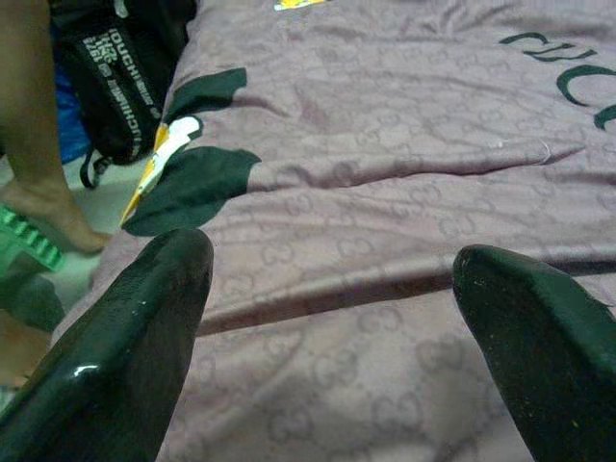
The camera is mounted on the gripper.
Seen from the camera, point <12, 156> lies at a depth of 66.4 centimetres.
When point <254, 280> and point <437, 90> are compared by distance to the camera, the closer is point <254, 280>.
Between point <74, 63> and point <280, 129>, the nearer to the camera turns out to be point <280, 129>.
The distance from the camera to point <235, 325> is 15.3 centimetres.
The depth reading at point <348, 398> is 12.6 centimetres.
